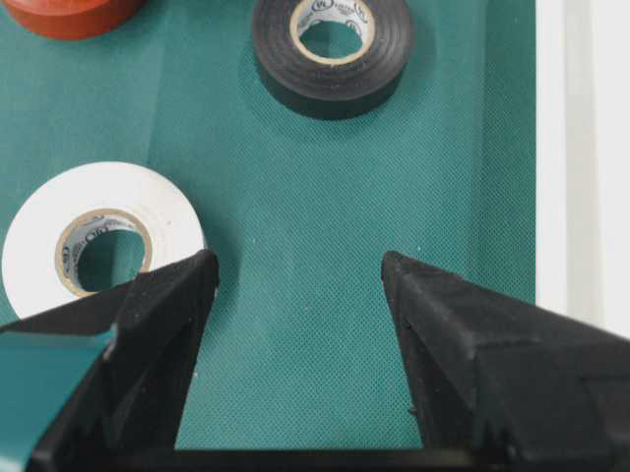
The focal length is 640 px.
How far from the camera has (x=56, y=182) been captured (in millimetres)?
250

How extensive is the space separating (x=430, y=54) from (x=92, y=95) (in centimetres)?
15.3

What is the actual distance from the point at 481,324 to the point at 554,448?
2.5 centimetres

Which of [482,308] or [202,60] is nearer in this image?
[482,308]

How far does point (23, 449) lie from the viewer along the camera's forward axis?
0.077 m

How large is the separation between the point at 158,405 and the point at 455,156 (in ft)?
0.641

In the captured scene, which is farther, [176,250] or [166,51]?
[166,51]

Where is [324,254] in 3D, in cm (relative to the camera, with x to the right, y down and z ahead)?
(0.6, 0.3, 26.5)

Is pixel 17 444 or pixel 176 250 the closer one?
pixel 17 444

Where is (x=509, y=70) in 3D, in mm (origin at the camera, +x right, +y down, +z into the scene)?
(90, -80, 291)

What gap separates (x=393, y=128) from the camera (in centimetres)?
28.2

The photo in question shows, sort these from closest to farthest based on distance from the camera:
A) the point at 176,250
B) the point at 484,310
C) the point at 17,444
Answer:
the point at 17,444 → the point at 484,310 → the point at 176,250

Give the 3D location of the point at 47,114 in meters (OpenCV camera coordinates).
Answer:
(-0.115, -0.058, 0.279)

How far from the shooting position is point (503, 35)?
29.6 cm

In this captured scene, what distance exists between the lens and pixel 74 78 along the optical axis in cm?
28.5

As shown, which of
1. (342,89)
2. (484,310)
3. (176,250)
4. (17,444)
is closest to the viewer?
(17,444)

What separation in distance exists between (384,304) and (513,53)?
0.437ft

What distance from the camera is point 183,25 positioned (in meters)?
0.294

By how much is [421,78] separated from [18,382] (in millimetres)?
245

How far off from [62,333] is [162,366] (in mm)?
35

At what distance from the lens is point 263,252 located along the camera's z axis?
0.265 meters

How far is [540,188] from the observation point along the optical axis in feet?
0.764

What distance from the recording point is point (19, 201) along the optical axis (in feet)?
0.879
